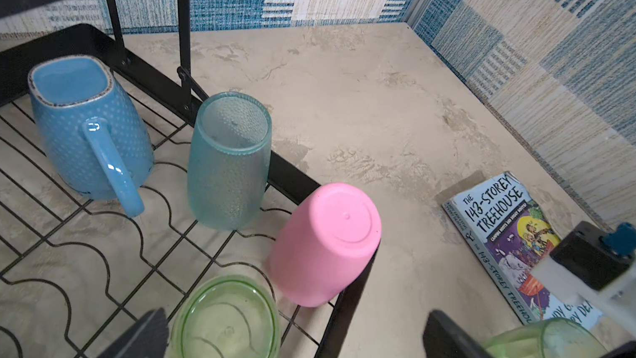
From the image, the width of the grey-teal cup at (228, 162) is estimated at 6.6 cm.
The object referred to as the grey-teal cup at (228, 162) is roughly 12.7 cm long.
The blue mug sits 20.5 cm from the camera.
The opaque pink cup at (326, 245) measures 6.7 cm across.
